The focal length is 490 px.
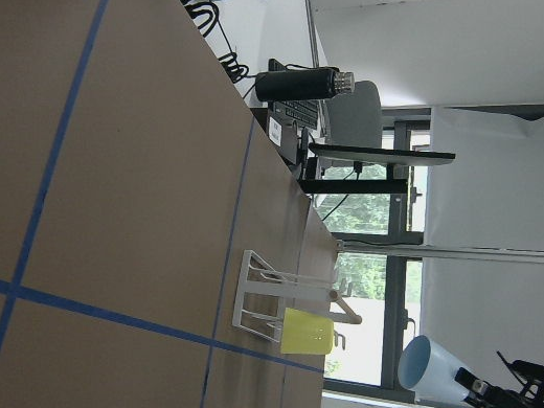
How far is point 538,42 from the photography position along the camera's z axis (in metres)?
2.373

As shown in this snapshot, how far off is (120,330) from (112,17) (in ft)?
1.093

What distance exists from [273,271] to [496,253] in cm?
80.0

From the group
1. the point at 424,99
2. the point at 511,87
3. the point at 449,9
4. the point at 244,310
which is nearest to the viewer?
the point at 244,310

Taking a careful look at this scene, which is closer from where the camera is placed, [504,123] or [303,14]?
[303,14]

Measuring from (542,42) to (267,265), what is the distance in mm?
2144

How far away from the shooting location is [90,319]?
19.14 inches

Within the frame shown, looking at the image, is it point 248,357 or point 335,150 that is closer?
point 248,357

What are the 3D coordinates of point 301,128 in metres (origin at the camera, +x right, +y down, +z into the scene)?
(0.087, -0.223, 1.426)

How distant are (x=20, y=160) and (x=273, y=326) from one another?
678mm

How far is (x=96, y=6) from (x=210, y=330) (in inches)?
18.60

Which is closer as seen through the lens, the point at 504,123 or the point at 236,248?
the point at 236,248

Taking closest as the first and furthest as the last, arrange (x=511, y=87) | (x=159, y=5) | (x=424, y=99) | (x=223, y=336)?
(x=159, y=5), (x=223, y=336), (x=511, y=87), (x=424, y=99)

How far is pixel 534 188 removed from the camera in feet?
8.925

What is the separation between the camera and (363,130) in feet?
7.429

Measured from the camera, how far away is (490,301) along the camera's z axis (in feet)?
8.354

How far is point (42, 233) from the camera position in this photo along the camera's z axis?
0.424m

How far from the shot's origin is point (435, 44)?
8.190 ft

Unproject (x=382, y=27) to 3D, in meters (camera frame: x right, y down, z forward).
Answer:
(0.553, -0.884, 2.439)

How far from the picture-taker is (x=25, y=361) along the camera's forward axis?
411 mm

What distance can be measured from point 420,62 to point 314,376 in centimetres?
194.0

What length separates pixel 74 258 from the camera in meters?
0.463

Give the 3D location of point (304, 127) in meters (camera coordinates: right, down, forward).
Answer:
(0.098, -0.228, 1.441)
